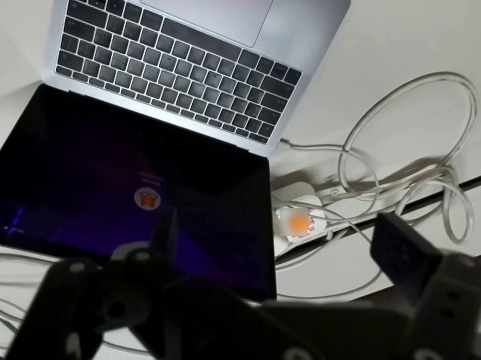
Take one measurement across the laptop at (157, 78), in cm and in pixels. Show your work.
Real span ≈ 31.9 cm
Edges: (42, 78), (311, 78)
Apparent span = 311 - 42 = 269 px
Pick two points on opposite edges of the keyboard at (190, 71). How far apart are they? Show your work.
Real span ≈ 27.4 cm
Edges: (63, 27), (286, 104)
Apparent span = √((286 - 63)² + (104 - 27)²) = 236 px
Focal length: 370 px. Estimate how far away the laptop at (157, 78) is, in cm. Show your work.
Distance = focal length · real span / apparent span = 370 · 31.9 / 269 = 43.9 cm
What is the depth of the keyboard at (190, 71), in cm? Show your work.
Distance = focal length · real span / apparent span = 370 · 27.4 / 236 = 43.0 cm
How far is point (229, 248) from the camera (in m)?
0.392
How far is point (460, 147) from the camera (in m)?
0.520
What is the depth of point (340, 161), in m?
0.516
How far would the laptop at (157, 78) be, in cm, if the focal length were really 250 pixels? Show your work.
Distance = focal length · real span / apparent span = 250 · 31.9 / 269 = 29.6 cm
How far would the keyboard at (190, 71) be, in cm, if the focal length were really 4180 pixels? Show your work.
Distance = focal length · real span / apparent span = 4180 · 27.4 / 236 = 485.3 cm
